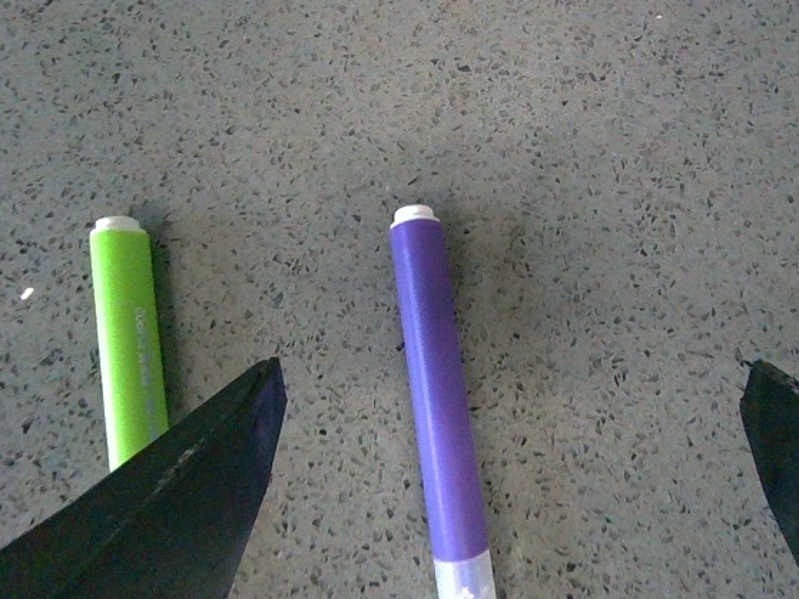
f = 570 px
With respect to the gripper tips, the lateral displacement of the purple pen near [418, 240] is 2.0 centimetres to the left.
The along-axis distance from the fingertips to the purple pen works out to 6.7 centimetres.
